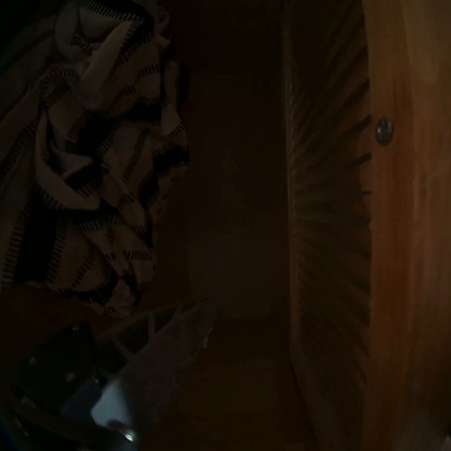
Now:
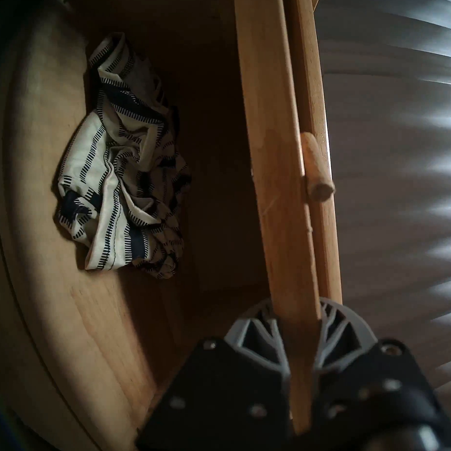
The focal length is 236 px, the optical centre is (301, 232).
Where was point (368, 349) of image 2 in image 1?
on the gripper
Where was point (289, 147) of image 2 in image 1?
moved
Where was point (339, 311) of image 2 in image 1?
on the gripper
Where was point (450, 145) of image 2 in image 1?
out of view
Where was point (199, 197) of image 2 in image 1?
[202, 197]
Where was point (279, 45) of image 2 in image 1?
moved
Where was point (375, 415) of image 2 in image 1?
on the gripper
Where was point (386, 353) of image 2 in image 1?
on the gripper
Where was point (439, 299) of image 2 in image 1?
out of view
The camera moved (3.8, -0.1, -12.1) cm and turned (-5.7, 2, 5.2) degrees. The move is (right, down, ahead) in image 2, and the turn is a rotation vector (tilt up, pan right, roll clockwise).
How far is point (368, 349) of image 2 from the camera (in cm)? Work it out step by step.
In image 1: it moves with the camera, so can't triangulate
Estimated depth ~ 7.6 cm
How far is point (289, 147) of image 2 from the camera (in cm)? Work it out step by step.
In image 1: it moved, so can't triangulate
Estimated depth ~ 8.7 cm
